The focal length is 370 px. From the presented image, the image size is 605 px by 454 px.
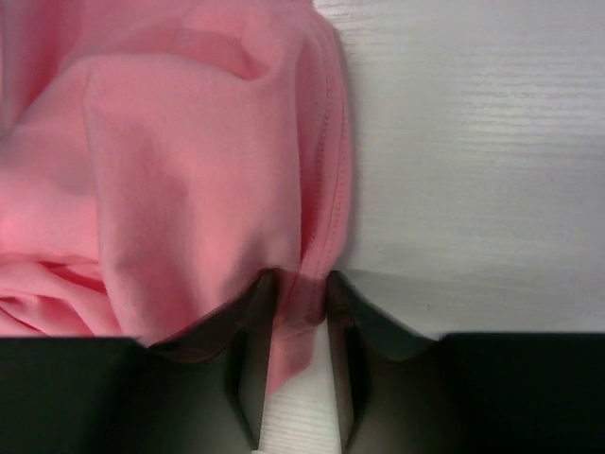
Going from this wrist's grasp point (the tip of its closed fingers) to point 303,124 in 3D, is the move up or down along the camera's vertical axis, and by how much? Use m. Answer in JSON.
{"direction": "up", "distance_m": 0.057}

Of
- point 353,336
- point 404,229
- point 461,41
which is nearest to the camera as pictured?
point 353,336

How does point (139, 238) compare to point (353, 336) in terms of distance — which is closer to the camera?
point (353, 336)

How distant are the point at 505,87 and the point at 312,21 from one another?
0.067 metres

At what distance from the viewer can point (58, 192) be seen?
17.3cm

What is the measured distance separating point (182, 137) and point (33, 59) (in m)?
0.077

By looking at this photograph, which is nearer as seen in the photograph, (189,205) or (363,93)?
(363,93)

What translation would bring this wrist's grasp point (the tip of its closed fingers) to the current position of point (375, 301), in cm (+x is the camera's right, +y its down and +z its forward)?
(3.1, 1.0, 0.3)

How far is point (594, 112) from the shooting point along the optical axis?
11.4 centimetres

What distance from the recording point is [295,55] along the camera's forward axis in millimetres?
127

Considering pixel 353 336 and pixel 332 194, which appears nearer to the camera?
pixel 353 336

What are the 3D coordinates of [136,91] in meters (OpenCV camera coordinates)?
(-0.065, -0.054, 0.148)

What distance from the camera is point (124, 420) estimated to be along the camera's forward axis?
0.034m

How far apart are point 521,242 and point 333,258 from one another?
6.7 cm

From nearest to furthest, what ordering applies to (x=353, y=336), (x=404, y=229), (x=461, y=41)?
(x=353, y=336), (x=461, y=41), (x=404, y=229)

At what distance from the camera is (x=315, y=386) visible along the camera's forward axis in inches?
6.77

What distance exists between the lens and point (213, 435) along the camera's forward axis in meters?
0.063

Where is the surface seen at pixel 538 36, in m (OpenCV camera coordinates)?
(0.073, -0.058, 0.112)

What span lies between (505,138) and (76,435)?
0.135 m

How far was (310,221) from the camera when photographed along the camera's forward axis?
0.470ft

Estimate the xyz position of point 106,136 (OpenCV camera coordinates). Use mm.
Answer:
(-80, -37, 154)

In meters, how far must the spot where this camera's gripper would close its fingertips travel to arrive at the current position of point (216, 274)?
0.035

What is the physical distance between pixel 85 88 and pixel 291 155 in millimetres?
95

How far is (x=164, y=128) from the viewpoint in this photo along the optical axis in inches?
5.85

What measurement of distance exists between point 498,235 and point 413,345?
0.264 feet

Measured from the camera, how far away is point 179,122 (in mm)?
146

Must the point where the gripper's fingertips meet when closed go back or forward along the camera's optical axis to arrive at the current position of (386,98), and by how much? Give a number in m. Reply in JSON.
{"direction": "back", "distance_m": 0.020}
